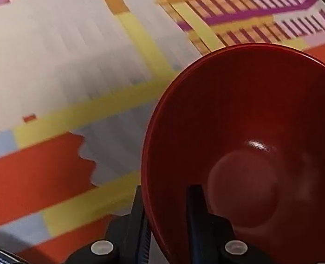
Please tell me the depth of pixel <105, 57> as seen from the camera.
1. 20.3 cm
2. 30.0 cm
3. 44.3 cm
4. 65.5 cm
2

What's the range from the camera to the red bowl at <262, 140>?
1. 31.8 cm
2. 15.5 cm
2

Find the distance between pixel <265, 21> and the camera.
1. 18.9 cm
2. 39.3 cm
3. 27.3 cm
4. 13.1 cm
2

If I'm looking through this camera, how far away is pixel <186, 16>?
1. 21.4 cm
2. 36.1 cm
2

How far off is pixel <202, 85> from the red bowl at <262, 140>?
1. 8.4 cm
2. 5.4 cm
2

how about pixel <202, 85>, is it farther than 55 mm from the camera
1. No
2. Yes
2

